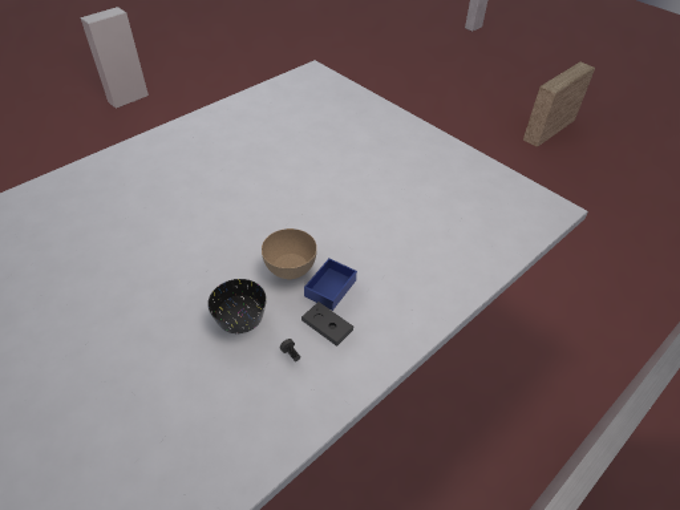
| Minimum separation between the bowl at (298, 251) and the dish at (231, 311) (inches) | 1.9in |
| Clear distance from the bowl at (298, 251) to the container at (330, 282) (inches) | 0.6in |
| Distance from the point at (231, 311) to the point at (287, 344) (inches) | 6.4in |
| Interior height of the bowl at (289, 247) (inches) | 2.4in |
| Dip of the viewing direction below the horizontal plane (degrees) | 47° |
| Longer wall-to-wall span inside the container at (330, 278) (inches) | 3.8in |
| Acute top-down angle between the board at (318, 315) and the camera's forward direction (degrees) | 51° |
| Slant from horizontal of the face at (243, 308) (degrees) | 0° |
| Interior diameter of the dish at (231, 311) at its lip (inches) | 4.6in |
